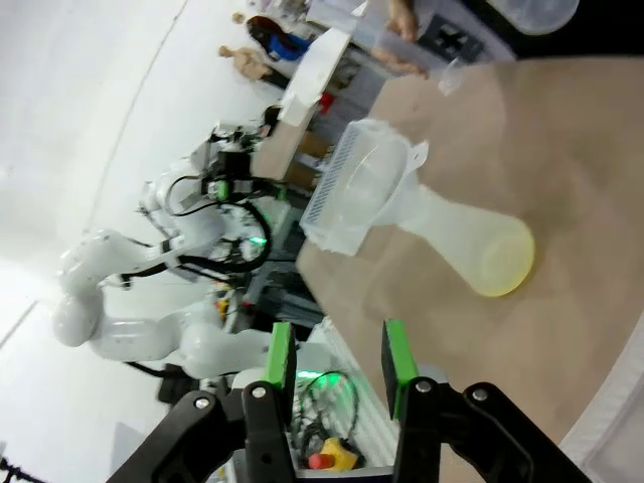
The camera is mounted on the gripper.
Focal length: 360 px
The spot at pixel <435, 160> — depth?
About 63.1 cm.

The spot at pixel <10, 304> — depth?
About 256.7 cm.

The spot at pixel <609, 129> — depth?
About 32.4 cm.

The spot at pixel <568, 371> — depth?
About 29.4 cm.

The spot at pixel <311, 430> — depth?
About 85.1 cm.

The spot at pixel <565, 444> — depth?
About 21.2 cm.

